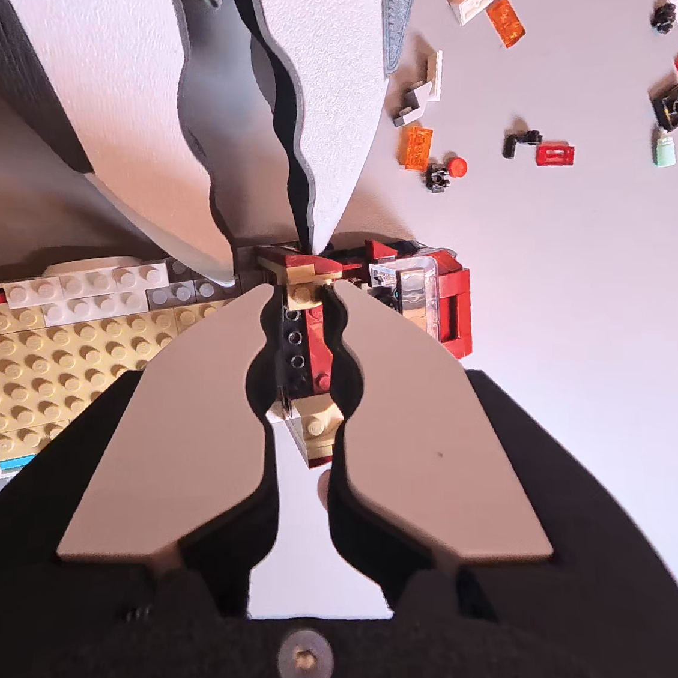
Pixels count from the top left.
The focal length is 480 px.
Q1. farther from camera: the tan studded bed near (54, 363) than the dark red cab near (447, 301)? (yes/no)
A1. no

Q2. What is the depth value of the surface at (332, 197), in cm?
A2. approx. 13.0 cm

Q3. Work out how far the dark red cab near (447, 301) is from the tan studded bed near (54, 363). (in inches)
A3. approx. 5.3 in

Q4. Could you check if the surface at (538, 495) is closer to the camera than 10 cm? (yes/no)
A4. yes

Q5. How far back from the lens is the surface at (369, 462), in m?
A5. approx. 0.077 m

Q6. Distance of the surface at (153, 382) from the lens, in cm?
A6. approx. 9.0 cm

